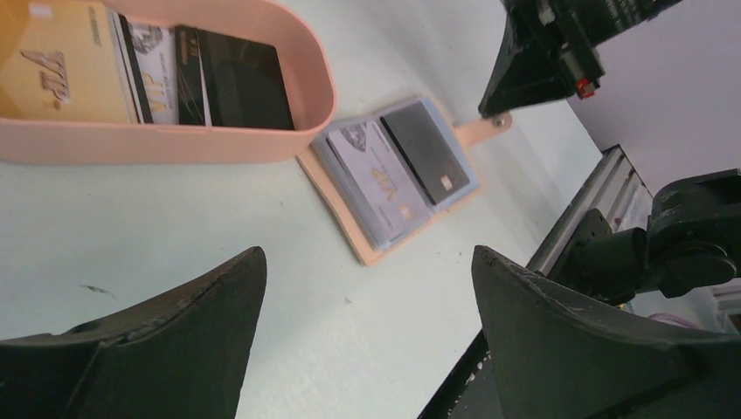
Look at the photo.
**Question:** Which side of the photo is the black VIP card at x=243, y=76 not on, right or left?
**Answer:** right

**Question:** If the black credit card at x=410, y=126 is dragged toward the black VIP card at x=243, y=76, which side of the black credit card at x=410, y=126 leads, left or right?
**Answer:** left

